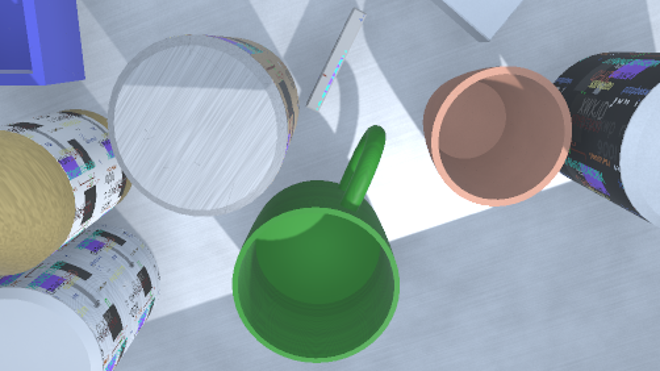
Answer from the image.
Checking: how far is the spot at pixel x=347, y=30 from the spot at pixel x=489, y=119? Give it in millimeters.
101
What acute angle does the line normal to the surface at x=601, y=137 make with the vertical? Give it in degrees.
90
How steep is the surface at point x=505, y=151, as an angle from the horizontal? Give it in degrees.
83
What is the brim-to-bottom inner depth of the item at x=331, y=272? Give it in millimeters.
66
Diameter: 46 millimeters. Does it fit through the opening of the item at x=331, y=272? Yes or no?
yes
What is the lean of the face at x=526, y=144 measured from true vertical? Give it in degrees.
6
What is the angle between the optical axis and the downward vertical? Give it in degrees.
13
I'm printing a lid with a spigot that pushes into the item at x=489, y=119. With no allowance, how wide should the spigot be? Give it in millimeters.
58
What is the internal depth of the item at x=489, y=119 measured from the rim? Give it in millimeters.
71
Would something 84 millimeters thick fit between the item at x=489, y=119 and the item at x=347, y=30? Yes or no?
no
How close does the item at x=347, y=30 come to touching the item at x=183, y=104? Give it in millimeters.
5
